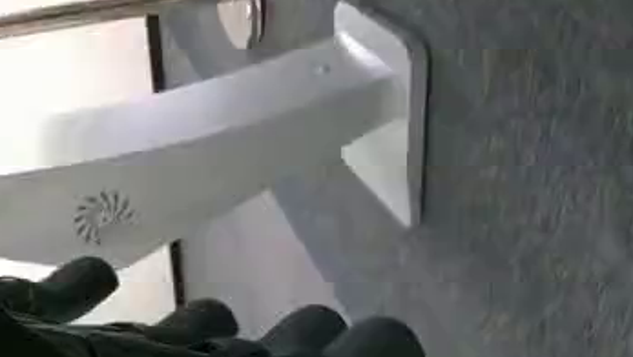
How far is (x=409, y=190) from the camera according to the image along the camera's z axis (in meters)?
1.69

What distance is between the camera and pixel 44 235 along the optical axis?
122.3 centimetres

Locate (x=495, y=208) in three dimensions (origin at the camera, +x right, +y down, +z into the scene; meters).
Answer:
(0.305, 0.049, 1.448)

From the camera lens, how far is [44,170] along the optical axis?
1168 millimetres

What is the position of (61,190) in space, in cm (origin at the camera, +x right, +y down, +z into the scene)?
(-40.1, 1.9, 120.0)

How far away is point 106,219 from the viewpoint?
127.8 cm

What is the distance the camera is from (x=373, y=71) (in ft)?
5.17

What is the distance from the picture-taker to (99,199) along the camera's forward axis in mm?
1250

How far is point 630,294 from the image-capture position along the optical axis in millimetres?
1188

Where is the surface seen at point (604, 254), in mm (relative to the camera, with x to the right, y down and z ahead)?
(406, 105, 1211)

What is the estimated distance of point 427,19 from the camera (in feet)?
4.78

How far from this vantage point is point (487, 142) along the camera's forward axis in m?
1.41
